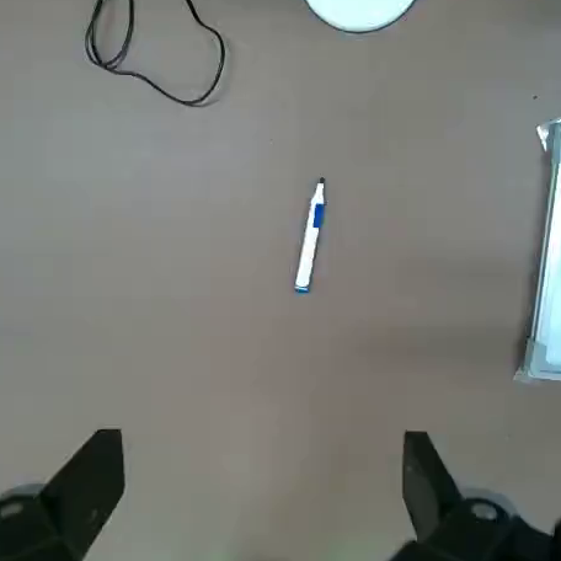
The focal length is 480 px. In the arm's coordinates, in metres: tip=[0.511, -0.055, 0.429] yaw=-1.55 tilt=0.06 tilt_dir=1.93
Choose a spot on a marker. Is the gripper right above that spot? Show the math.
Marker: at (318, 202)
Going straight down, the gripper lands at: (310, 274)
Offset right in the picture ≈ 0.009 m
Offset up in the picture ≈ 0.085 m
Picture right, in the arm's axes = (cos(yaw), sin(yaw)) = (cos(-1.55), sin(-1.55)) = (0.021, -1.000)
Picture up, in the arm's axes = (-sin(yaw), cos(yaw)) = (1.000, 0.021)
Move = offset right · picture right + offset up · picture up = 0.009 · (0.021, -1.000) + 0.085 · (1.000, 0.021) = (0.085, -0.007) m
Target = tip + move = (0.511, -0.055) + (0.085, -0.007) = (0.596, -0.062) m
Distance to move = √(0.085² + (-0.007)²) = 0.085 m
Lined up (within 0.02 m)? 0.085 ≥ 0.02, so no
